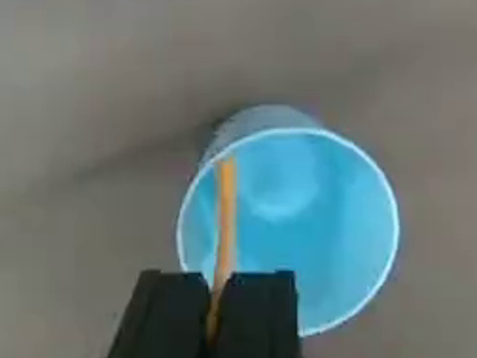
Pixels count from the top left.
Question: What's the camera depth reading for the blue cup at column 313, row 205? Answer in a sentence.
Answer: Its depth is about 0.328 metres.

